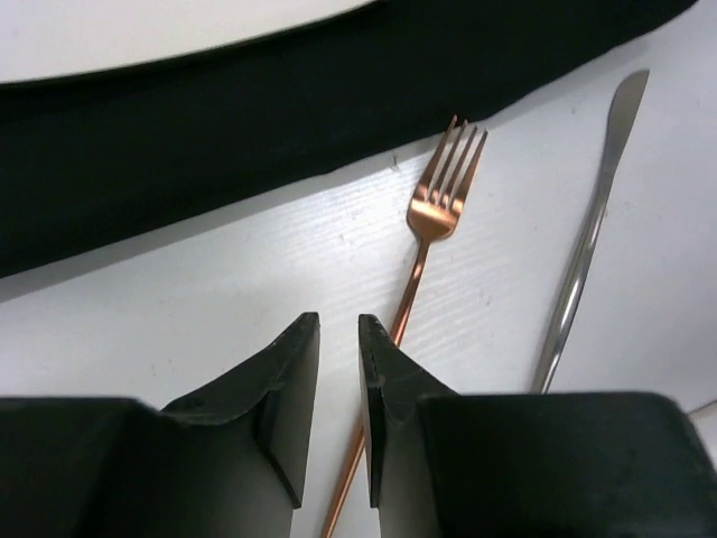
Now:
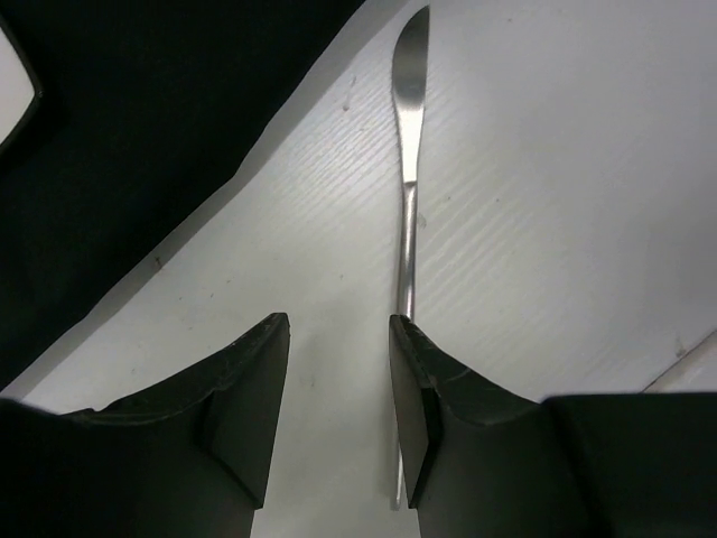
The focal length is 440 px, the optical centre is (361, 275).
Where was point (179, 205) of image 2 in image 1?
[448, 119]
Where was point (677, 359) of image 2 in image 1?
out of view
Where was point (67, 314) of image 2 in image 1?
[324, 163]
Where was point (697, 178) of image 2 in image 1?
out of view
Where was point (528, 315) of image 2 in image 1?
[673, 307]
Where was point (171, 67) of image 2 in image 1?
[480, 20]
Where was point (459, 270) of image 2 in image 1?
[633, 255]
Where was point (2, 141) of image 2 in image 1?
[343, 9]
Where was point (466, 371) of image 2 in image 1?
on the gripper
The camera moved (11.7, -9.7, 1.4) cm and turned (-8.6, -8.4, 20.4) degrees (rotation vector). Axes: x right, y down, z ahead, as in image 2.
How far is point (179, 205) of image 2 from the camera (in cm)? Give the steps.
Match in image 1: (448, 119)
Lens distortion: small
With the camera's turn undone = (448, 119) rotated by (8.6, 8.4, -20.4) degrees = (445, -1)
Disparity in x = 445 − 179 = 266 px
Pixels from centre = 445 − 361 = 84 px
Depth = (focal length × move right − pixels from centre × move ahead) / disparity = (440 × 11.7 − 84 × 1.4) / 266 = (5148 − 117.6) / 266 = 5030.4 / 266 = 18.9 cm
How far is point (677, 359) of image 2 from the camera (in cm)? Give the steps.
Match in image 1: out of view, so can't triangulate
Depth ≈ 18.3 cm
